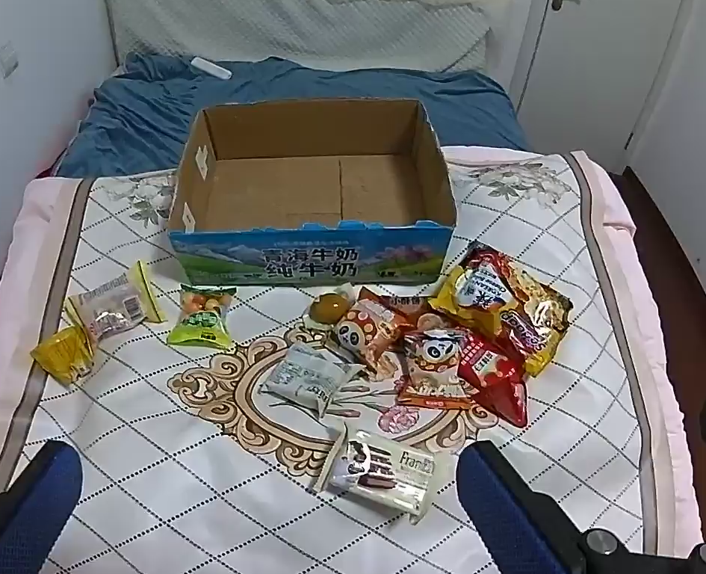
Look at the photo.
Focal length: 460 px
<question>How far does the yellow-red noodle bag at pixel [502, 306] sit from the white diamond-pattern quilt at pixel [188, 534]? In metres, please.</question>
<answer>0.407 metres.</answer>
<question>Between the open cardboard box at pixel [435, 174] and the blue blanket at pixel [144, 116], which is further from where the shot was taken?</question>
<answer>The blue blanket.</answer>
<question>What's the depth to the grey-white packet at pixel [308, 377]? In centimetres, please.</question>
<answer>46.7 centimetres.</answer>
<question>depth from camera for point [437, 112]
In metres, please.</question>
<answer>1.462 metres.</answer>
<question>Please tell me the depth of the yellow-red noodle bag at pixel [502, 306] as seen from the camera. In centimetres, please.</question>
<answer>51.8 centimetres.</answer>
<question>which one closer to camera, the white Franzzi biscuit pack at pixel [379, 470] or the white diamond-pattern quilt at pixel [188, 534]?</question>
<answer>The white diamond-pattern quilt.</answer>
